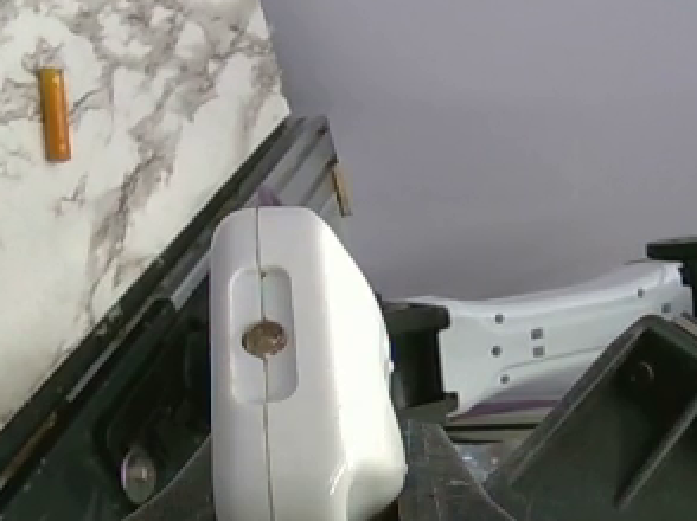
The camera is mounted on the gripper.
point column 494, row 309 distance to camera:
51.3 cm
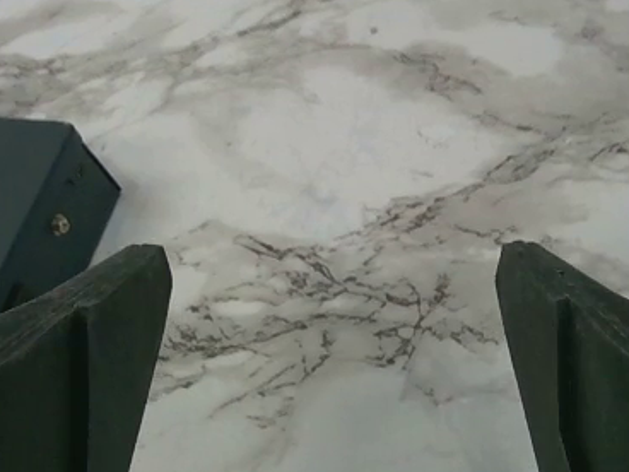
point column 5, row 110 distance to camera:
30.7 cm
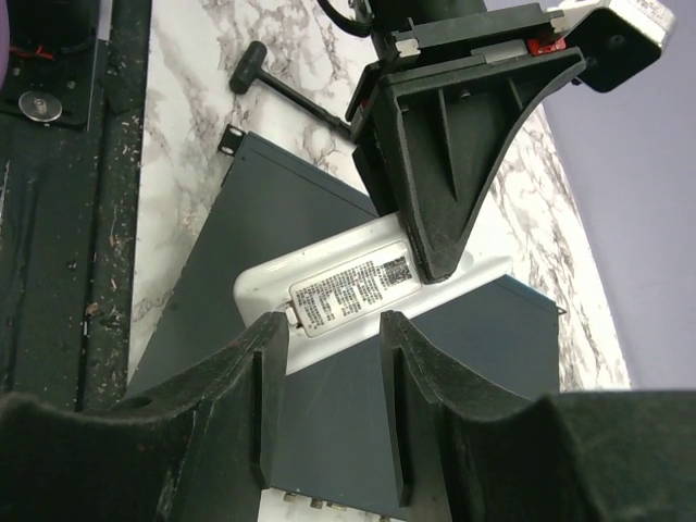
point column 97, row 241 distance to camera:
36.5 cm
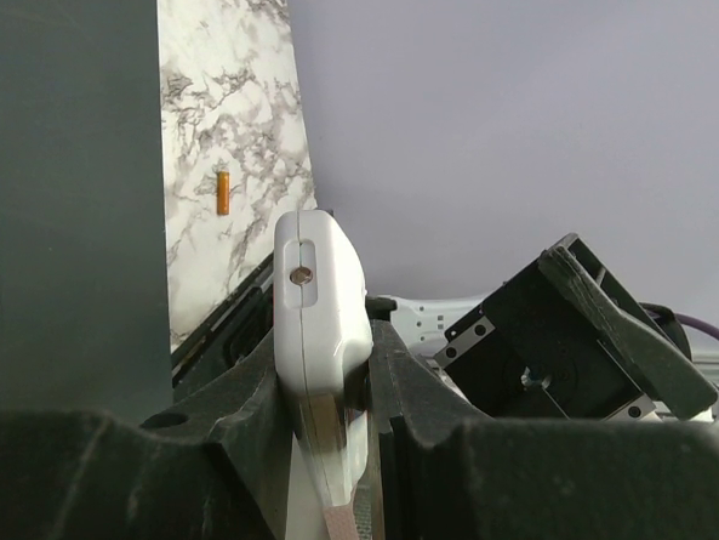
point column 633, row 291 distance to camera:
75.4 cm
